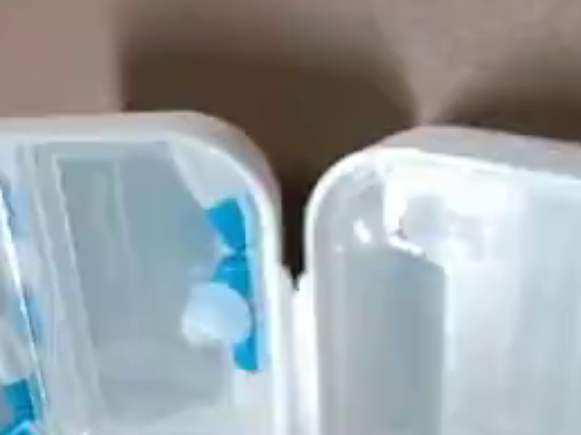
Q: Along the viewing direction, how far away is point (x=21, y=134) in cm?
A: Around 13.2cm.
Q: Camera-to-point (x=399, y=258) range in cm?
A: Around 11.3cm.
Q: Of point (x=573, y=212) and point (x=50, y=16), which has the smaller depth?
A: Point (x=573, y=212).
